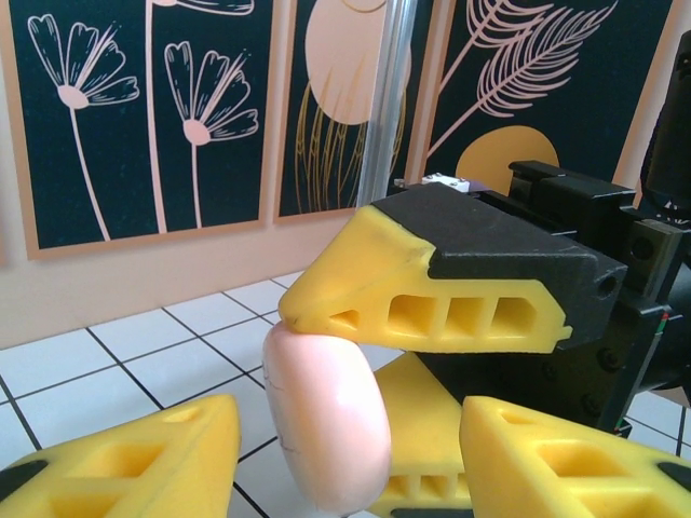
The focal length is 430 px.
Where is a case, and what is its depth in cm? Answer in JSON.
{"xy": [324, 421], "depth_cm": 9.0}
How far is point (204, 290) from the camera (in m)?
0.66
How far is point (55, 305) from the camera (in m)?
0.50
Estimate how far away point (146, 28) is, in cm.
48.7
